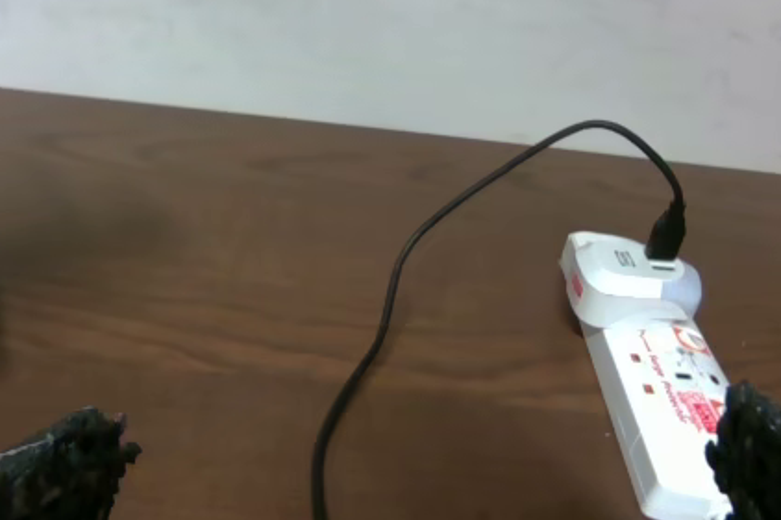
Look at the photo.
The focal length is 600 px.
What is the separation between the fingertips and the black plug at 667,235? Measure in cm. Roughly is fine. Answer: 33cm.
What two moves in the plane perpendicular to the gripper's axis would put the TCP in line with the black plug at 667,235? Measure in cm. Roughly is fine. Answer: Right by 16cm, down by 8cm.
